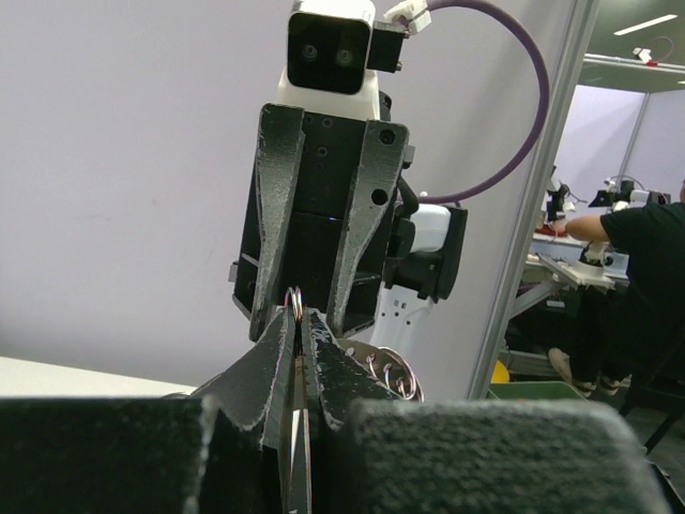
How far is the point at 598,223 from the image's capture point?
1794 millimetres

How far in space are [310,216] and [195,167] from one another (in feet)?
2.00

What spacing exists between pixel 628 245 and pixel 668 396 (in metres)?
0.62

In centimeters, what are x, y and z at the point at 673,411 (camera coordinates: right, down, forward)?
(127.3, 59.7, 186.9)

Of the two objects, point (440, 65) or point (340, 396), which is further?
point (440, 65)

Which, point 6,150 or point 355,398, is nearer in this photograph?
point 355,398

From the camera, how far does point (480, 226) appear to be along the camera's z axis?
2.718 feet

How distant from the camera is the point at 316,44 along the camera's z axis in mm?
241

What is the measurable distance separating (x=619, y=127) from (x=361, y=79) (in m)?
3.74

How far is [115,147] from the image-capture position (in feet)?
2.53

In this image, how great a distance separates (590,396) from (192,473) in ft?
9.53

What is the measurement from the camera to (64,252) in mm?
829

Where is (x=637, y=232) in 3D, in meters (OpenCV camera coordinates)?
(1.014, -0.083, 1.673)

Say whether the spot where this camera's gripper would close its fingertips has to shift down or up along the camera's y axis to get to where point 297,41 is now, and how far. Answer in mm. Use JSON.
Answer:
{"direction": "up", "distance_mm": 132}

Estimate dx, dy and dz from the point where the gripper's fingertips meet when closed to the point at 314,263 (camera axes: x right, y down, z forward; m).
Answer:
(-0.002, -0.016, 0.095)

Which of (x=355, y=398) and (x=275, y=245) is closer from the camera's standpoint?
(x=355, y=398)

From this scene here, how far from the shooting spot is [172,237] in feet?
2.70

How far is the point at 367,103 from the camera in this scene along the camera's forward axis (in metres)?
0.26

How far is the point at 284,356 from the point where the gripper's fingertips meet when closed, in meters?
0.05

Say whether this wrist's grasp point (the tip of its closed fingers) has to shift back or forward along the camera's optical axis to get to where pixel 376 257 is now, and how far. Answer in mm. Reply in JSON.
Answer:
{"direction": "forward", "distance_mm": 93}

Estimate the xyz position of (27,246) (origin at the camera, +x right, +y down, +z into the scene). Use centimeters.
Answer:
(-59.3, -1.9, 82.4)

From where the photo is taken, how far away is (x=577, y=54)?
0.72m

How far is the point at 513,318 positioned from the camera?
265.0cm

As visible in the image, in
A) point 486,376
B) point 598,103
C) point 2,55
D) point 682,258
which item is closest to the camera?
point 2,55

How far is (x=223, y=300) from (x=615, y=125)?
3.42 metres

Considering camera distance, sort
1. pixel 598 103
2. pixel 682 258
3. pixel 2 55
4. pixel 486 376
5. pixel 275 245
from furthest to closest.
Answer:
pixel 598 103
pixel 682 258
pixel 486 376
pixel 2 55
pixel 275 245

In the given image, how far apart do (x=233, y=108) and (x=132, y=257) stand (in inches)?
13.10
